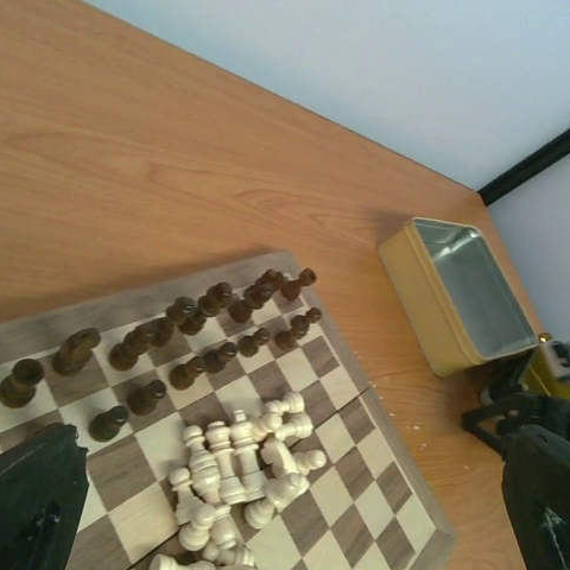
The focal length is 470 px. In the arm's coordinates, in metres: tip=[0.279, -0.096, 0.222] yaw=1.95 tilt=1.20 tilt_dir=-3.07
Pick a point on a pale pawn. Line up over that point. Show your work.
Pale pawn: at (229, 487)
Spot straight below the gripper: (35, 562)
Offset right in the image ≈ 0.083 m
Offset up in the image ≈ 0.040 m
Image right, in the arm's axes = (cos(yaw), sin(yaw)) = (cos(1.95), sin(1.95)) = (-0.370, 0.929)
Image up, in the arm's axes = (-sin(yaw), cos(yaw)) = (-0.929, -0.370)
Move = offset right * image right + offset up * image up = 0.083 * (-0.370, 0.929) + 0.040 * (-0.929, -0.370) = (-0.068, 0.062) m
Goal = tip + move = (0.279, -0.096) + (-0.068, 0.062) = (0.211, -0.034) m
Length of the move = sqrt((-0.068)^2 + 0.062^2) = 0.092 m
Lined up already (within 0.02 m)? 0.092 >= 0.02, so no
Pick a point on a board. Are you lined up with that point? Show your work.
Board: at (369, 513)
Spot straight below the gripper: (35, 562)
Offset right in the image ≈ 0.212 m
Offset up in the image ≈ 0.046 m
Image right, in the arm's axes = (cos(yaw), sin(yaw)) = (cos(1.95), sin(1.95)) = (-0.370, 0.929)
Image up, in the arm's axes = (-sin(yaw), cos(yaw)) = (-0.929, -0.370)
Move = offset right * image right + offset up * image up = 0.212 * (-0.370, 0.929) + 0.046 * (-0.929, -0.370) = (-0.121, 0.180) m
Goal = tip + move = (0.279, -0.096) + (-0.121, 0.180) = (0.158, 0.084) m
Length of the move = sqrt((-0.121)^2 + 0.180^2) = 0.217 m
Lined up (within 0.02 m)? 0.217 >= 0.02, so no
